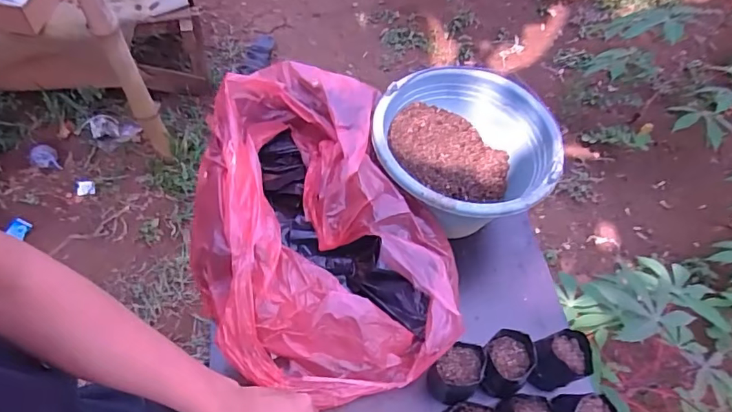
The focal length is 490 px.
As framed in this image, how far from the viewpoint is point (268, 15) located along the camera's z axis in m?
2.25

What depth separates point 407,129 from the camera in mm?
729

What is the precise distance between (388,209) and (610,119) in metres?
1.80

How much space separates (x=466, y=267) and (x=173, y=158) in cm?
122.8

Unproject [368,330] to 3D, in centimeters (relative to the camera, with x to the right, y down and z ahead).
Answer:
(0.2, 15.3, 59.9)

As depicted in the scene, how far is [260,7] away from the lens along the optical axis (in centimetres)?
225.2

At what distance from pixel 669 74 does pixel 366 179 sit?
2.02 meters

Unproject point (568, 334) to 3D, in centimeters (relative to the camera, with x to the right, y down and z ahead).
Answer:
(26.5, 16.9, 64.9)

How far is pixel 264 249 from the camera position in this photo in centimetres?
59.6

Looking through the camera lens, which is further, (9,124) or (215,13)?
(215,13)

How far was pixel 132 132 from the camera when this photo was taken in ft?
5.54

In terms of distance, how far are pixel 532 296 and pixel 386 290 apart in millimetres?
233

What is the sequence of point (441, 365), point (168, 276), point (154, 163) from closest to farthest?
point (441, 365)
point (168, 276)
point (154, 163)

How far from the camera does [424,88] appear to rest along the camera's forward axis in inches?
29.87

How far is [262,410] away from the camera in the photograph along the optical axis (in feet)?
1.55

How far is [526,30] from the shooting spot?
7.947 ft

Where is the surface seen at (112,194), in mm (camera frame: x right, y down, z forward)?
(-832, -38, 1576)

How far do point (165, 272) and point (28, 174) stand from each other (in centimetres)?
57.7

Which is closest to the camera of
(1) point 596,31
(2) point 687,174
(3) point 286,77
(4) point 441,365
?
(4) point 441,365

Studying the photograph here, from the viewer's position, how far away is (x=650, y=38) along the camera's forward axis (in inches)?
89.87

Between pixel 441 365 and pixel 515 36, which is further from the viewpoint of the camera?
pixel 515 36

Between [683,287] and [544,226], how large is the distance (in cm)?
60.7
